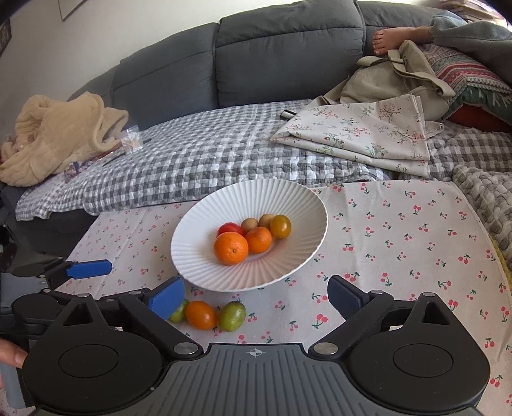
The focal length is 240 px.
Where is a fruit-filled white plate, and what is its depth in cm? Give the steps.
Pixel: (198, 266)
Edge pixels: (171, 257), (327, 213)
Size in the image = sqrt((327 - 171)^2 + (257 - 213)^2) = 162 px
Actual size ≈ 21.0 cm
Depth = focal length * actual size / size in the image = 240 * 21.0 / 162 = 31.1 cm
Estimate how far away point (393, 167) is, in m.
0.352
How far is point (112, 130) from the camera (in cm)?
89.3
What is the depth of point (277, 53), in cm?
69.5
